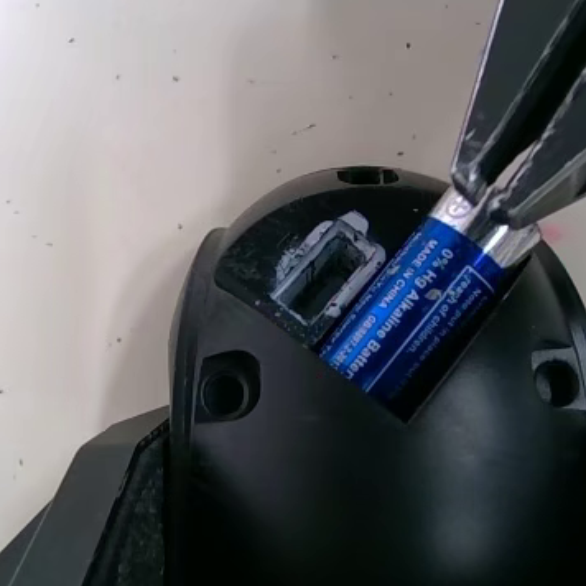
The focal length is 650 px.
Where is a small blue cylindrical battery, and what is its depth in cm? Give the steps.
Location: (423, 306)
Edges: (362, 387), (480, 229)
Apparent size = √((480 − 362)² + (387 − 229)²) = 197 px
Real size ≈ 2.4 cm
Distance from the camera = focal length × real size ÷ apparent size = 650 × 2.4 ÷ 197 = 7.9 cm
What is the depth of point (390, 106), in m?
0.115
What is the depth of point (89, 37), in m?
0.118
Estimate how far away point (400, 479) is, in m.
0.077
